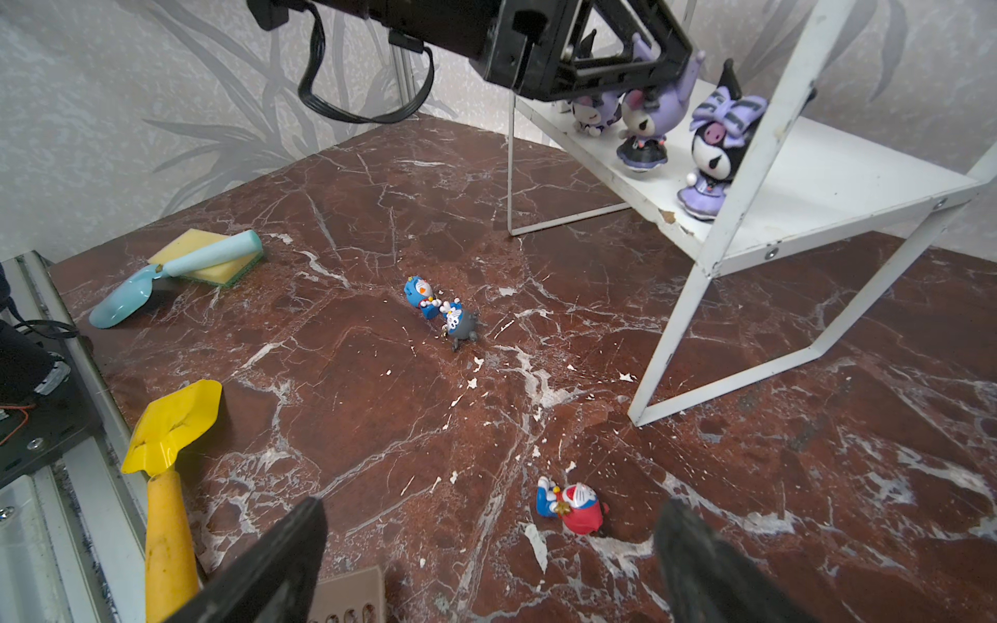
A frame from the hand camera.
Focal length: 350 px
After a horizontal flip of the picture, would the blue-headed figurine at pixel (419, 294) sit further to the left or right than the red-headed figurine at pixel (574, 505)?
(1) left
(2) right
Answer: 2
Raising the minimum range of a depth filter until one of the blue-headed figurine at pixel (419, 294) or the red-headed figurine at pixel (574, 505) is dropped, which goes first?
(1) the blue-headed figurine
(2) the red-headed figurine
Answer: 2
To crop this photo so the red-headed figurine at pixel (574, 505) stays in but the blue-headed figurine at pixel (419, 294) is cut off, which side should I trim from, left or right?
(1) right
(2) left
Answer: 2
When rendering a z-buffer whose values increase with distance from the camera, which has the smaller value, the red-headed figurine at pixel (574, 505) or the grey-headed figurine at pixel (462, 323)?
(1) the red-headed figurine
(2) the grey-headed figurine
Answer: 1
